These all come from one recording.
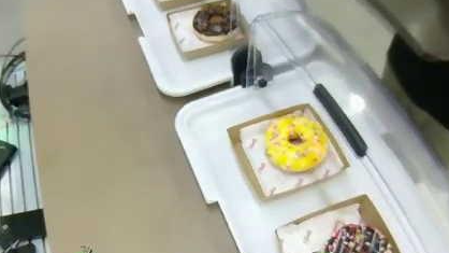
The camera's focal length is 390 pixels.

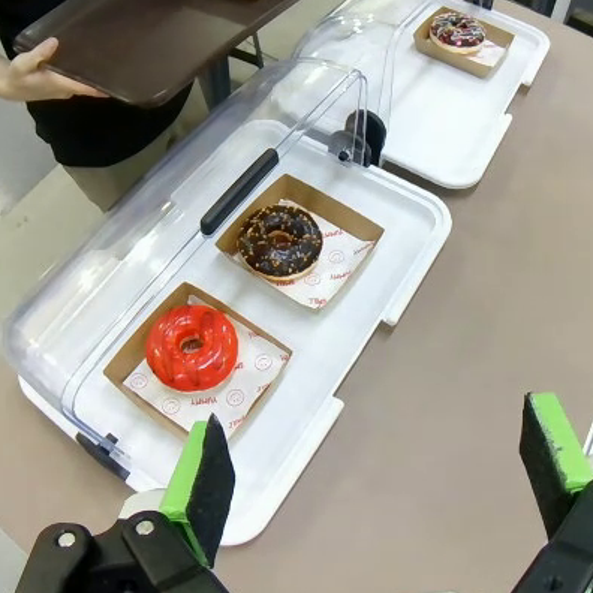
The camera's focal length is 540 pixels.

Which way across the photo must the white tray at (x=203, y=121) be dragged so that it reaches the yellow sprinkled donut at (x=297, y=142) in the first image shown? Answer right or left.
Right
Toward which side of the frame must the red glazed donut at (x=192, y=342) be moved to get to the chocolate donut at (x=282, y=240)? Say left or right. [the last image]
Right
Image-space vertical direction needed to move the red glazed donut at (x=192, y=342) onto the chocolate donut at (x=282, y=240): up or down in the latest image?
Up
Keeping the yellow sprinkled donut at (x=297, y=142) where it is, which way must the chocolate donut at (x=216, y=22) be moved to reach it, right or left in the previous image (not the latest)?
Right
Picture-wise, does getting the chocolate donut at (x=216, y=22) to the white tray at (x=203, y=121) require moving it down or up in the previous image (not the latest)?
Down
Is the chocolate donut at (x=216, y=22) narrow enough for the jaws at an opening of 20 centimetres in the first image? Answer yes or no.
Yes
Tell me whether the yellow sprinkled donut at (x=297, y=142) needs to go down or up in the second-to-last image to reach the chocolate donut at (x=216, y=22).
Up
